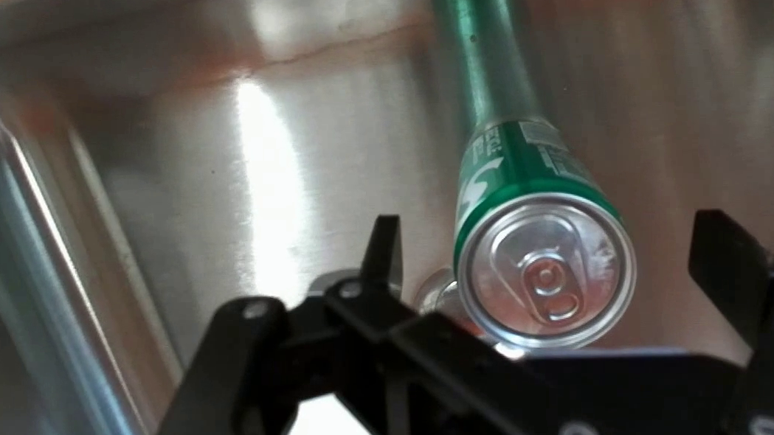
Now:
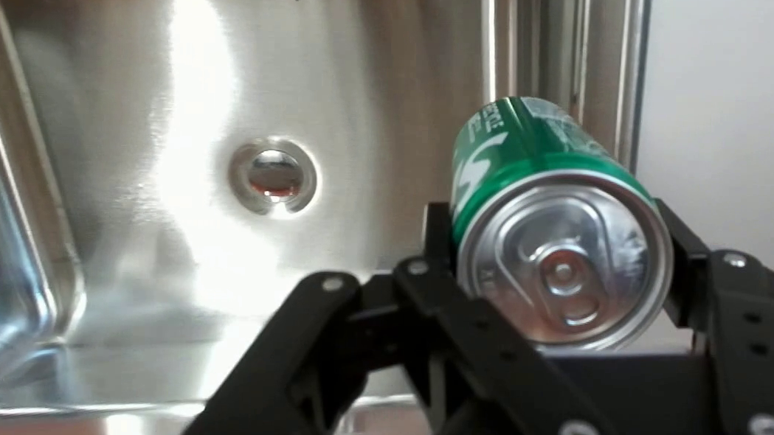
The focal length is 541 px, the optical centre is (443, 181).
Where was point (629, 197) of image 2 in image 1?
moved
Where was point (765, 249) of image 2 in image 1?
out of view
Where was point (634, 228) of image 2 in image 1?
moved
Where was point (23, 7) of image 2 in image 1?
[112, 139]
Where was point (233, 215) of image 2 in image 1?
hidden
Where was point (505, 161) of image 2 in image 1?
moved
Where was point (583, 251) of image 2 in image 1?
moved
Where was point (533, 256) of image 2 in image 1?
moved
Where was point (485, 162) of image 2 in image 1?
moved
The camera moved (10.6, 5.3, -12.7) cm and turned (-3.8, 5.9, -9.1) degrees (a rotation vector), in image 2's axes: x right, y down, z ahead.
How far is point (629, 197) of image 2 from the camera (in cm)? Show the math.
Same point in image 1: it moved, so can't triangulate
Depth ~ 13.0 cm
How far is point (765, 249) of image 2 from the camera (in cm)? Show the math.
Same point in image 1: out of view, so can't triangulate
Depth ~ 31.7 cm
